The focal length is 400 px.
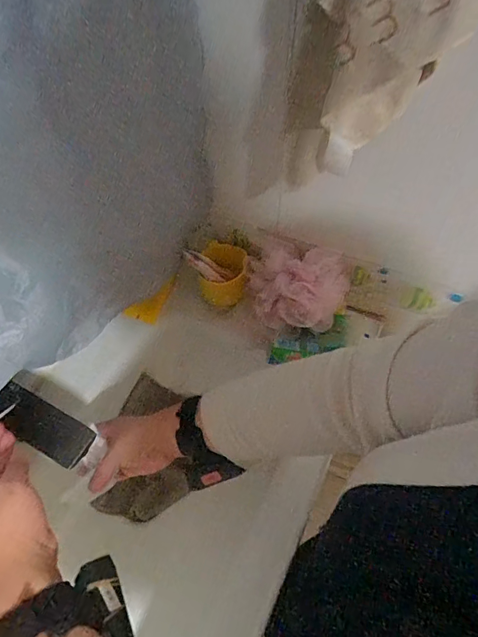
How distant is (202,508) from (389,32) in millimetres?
627

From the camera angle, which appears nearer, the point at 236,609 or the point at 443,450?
the point at 443,450

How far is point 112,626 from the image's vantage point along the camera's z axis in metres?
0.298

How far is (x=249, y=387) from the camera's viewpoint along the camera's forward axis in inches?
17.19

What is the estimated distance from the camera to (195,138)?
56.6cm

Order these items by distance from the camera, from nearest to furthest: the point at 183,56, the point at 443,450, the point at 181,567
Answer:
the point at 443,450
the point at 183,56
the point at 181,567

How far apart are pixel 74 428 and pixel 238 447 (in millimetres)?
191

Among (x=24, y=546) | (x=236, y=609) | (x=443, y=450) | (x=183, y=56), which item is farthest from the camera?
(x=236, y=609)

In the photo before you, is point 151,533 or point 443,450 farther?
point 151,533

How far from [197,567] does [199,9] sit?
70.0 centimetres

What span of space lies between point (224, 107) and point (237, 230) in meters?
0.184

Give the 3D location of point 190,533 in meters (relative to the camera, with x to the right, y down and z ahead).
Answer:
(-0.075, 0.335, 0.614)

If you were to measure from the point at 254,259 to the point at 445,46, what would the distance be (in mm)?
333

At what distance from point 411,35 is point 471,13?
0.132 ft

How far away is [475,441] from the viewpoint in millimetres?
229

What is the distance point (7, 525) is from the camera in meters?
0.294

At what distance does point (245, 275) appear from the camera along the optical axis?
0.609m

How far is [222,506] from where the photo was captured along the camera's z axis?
621mm

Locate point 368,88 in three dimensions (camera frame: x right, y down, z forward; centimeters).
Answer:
(11.0, -19.6, 35.7)

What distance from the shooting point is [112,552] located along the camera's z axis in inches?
23.32

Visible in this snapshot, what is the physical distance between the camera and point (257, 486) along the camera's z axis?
0.587 meters

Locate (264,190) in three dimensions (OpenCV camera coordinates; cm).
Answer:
(3.6, -18.5, 59.2)
